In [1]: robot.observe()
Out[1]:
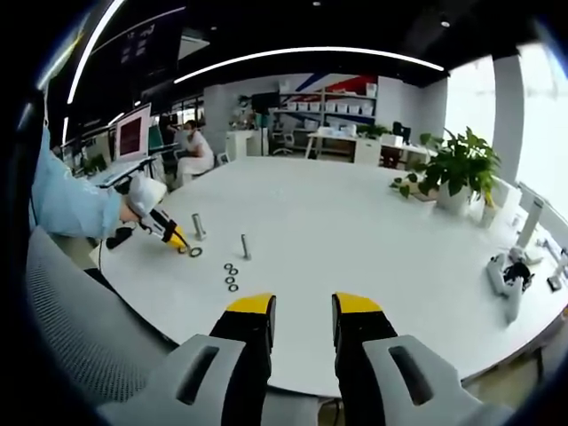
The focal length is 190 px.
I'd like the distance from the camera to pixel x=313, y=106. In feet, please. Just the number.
16

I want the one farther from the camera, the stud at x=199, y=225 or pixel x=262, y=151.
pixel x=262, y=151

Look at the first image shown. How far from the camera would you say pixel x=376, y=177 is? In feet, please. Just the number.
3

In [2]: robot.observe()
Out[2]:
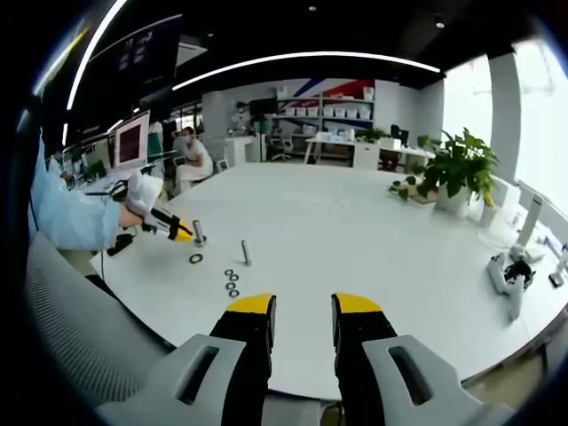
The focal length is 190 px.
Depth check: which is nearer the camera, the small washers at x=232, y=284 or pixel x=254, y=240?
small washers at x=232, y=284

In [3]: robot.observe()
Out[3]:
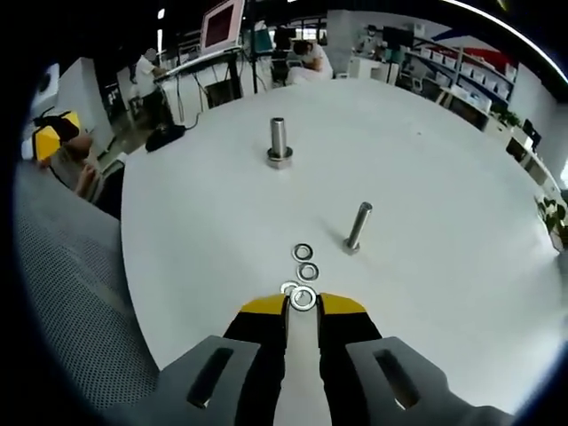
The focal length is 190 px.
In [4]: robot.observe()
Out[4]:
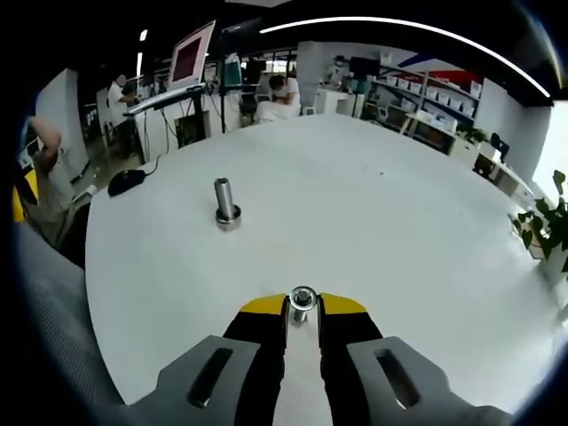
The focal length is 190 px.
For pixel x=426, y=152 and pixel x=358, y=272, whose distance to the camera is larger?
pixel x=426, y=152

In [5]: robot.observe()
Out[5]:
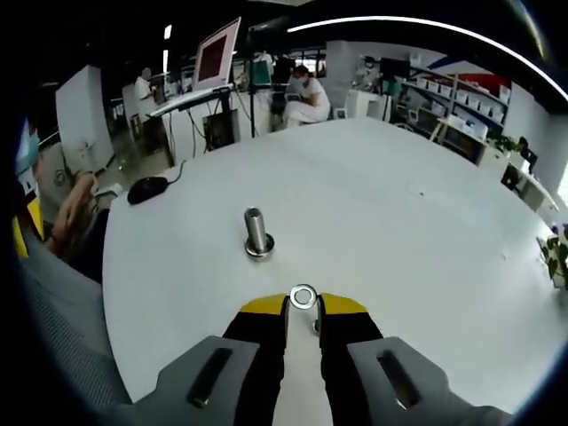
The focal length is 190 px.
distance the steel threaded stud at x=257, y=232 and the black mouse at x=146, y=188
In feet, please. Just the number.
1

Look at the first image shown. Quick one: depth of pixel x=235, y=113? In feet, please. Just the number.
17

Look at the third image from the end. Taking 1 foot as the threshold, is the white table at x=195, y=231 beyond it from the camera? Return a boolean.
False

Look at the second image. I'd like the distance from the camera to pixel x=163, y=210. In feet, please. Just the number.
1

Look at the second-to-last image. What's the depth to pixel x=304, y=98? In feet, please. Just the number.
8

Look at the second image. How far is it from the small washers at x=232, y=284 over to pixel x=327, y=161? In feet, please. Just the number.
15

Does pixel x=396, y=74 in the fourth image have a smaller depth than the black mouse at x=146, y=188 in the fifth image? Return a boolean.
False

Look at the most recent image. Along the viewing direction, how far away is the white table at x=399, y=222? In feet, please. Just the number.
1

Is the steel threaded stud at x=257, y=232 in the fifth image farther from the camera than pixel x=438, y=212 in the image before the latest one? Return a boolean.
False

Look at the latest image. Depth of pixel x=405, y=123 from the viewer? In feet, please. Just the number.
13

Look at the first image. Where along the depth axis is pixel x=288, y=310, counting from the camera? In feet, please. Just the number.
1

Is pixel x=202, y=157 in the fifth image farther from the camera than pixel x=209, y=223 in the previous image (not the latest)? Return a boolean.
True

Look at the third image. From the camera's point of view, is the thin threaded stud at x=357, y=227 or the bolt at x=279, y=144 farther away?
bolt

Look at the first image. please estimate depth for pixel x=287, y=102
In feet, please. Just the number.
17

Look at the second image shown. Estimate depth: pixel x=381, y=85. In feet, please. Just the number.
14

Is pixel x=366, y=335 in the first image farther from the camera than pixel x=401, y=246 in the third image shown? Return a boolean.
False

